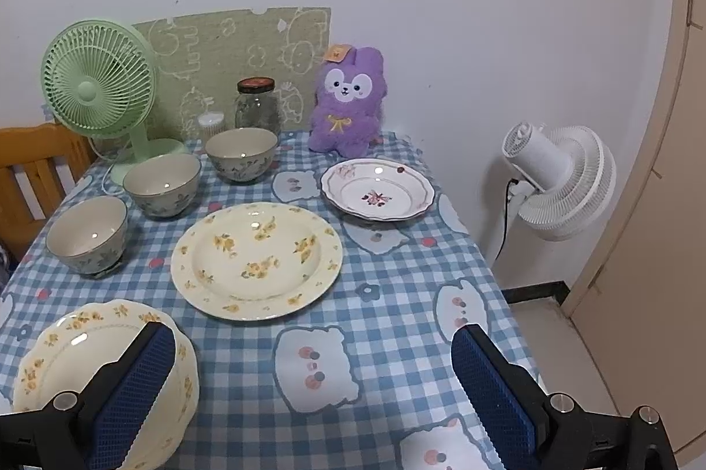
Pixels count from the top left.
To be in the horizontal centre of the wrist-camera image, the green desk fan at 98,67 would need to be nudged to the right.
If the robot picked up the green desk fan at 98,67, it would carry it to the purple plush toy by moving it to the right in the frame.
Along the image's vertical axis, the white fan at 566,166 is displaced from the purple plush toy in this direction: down.
